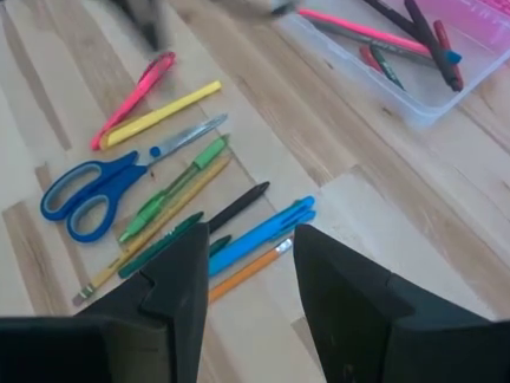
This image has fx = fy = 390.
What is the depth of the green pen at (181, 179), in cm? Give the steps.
Actual size ≈ 14.1 cm
Opposite edges: (119, 241), (227, 135)
Apparent size = √((227 - 119)² + (241 - 135)²) = 151 px
Distance from the camera = focal length · actual size / apparent size = 390 · 14.1 / 151 = 36.4 cm
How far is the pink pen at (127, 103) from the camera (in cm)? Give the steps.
Actual size ≈ 13.8 cm
Opposite edges: (91, 146), (171, 52)
Apparent size = √((171 - 91)² + (146 - 52)²) = 123 px
Distance from the camera = focal length · actual size / apparent size = 390 · 13.8 / 123 = 43.8 cm
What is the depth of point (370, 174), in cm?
34.3
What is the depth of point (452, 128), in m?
0.354
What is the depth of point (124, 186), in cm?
35.9
